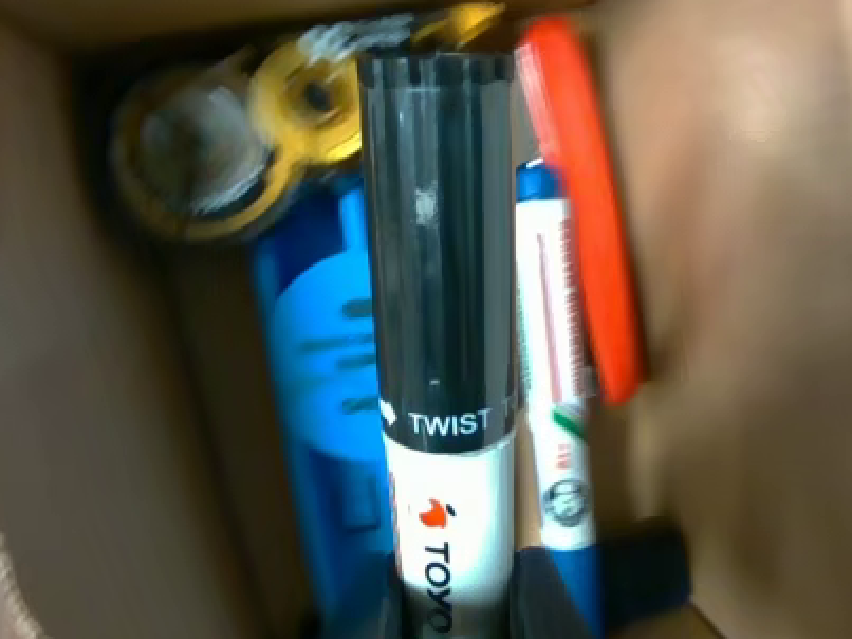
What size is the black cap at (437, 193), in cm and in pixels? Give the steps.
Real span ~ 4.0 cm
Edges: (436, 53), (441, 451)
Span in the image = sqrt((441 - 436)**2 + (451 - 53)**2) = 398 px
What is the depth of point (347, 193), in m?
0.16
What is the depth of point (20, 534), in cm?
10.8
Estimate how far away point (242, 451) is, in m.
0.20
